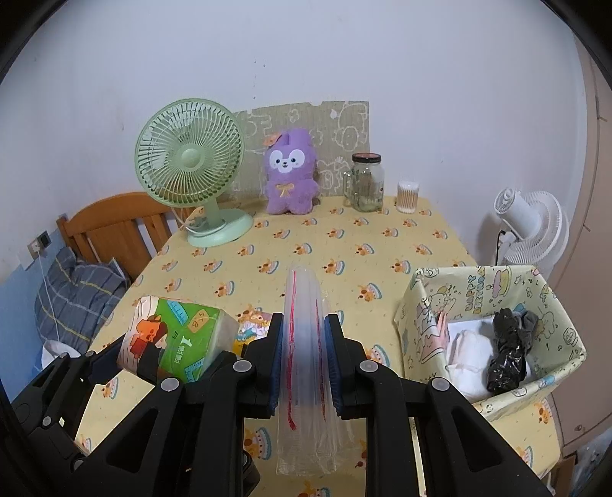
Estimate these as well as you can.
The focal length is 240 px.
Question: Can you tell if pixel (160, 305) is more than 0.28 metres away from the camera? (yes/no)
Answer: No

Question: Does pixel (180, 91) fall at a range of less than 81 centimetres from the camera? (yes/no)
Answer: Yes

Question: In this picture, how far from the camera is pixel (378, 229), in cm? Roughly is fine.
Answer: I'd say 49 centimetres.

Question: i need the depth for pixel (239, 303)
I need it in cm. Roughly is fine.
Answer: Somewhere near 35 centimetres.

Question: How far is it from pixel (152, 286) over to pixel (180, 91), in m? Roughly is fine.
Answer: About 0.56 metres, straight-line.

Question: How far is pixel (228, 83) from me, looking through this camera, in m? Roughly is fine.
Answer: It's about 0.48 metres away.

